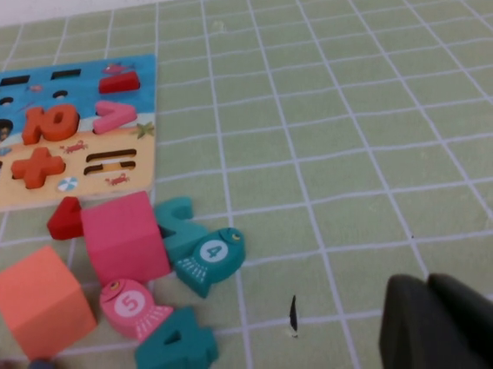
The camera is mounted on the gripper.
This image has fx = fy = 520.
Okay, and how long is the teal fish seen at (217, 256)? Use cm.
Roughly 3.4 cm.
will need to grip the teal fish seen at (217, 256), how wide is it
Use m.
0.020 m, roughly.
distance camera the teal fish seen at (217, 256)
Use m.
Looks like 0.225 m.
